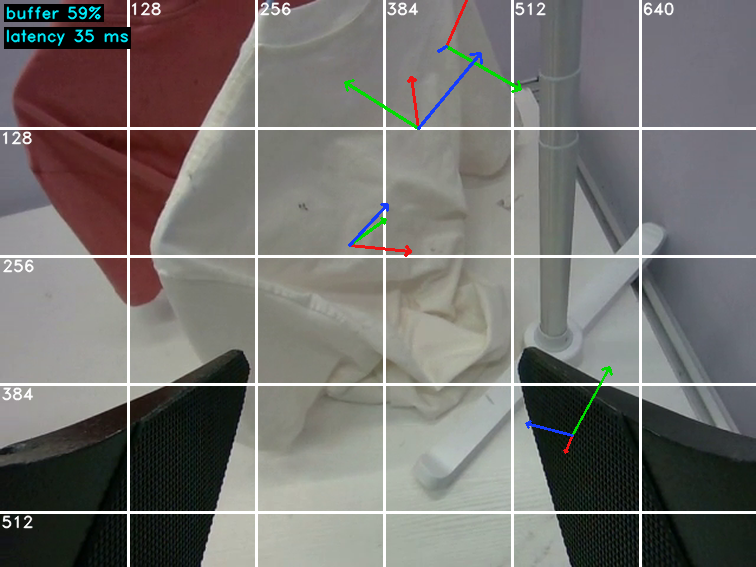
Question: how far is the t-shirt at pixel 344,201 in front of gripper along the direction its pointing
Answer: 22.9 centimetres

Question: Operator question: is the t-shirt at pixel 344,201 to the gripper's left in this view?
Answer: Yes

